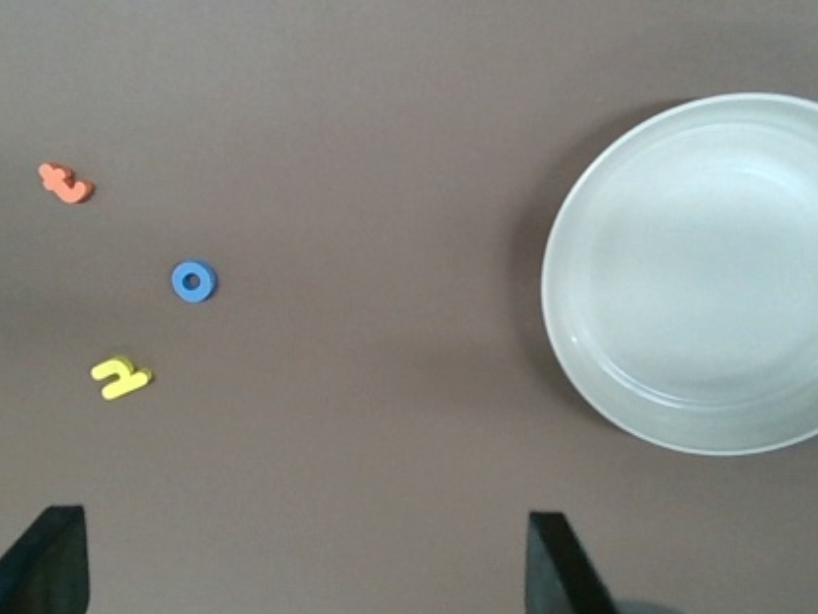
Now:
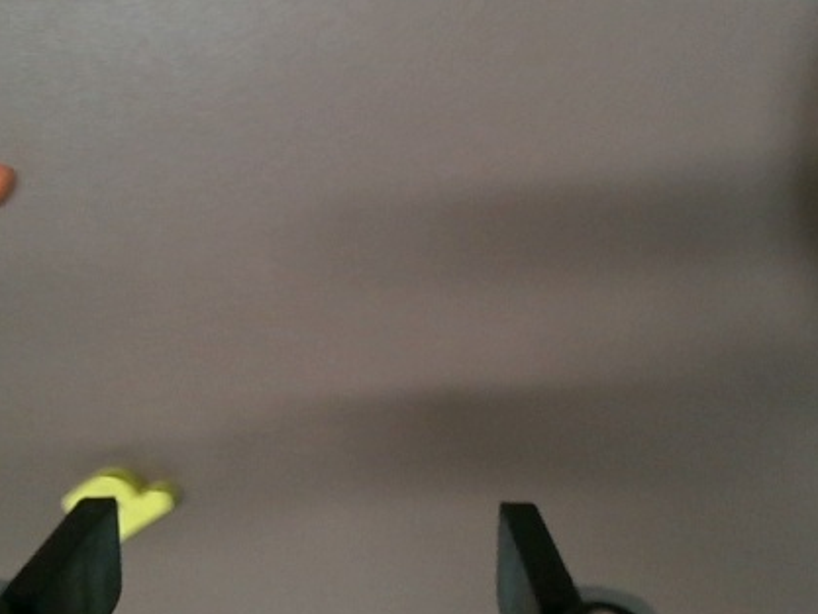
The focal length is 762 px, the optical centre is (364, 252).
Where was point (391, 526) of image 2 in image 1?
[267, 416]
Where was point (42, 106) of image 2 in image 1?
[116, 155]
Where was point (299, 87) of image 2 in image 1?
[254, 172]
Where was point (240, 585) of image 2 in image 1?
[179, 434]
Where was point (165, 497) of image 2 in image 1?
[147, 376]
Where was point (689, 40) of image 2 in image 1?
[459, 187]
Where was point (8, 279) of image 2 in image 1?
[81, 242]
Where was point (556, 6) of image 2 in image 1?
[393, 157]
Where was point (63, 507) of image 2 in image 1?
[89, 372]
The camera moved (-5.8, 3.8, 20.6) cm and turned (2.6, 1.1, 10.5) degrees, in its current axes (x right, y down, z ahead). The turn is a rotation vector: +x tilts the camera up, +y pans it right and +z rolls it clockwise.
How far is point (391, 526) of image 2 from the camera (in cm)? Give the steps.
Match in image 1: (267, 416)
Lens distortion: small
Corrected for the turn = (267, 416) rotated by (-2.6, -1.1, -10.5) degrees = (286, 469)
Disparity in x = 286 - 391 = -105 px
Pixels from centre = 286 - 364 = -78 px
Depth = (focal length · move right - pixels from centre · move ahead) / disparity = (762 · (-5.8) - (-78) · 20.6) / (-105) = (-4419.6 - (-1606.8)) / (-105) = -2812.8 / (-105) = 26.8 cm
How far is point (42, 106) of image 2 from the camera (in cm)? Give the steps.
Match in image 1: (116, 155)
Lens distortion: small
Corrected for the turn = (116, 155) rotated by (-2.6, -1.1, -10.5) degrees = (90, 237)
Disparity in y = 237 - 106 = 131 px
Pixels from centre = 237 - 252 = -15 px
Depth = (focal length · move down - pixels from centre · move ahead) / disparity = (762 · 3.8 - (-15) · 20.6) / 131 = (2895.6 - (-309)) / 131 = 3204.6 / 131 = 24.5 cm
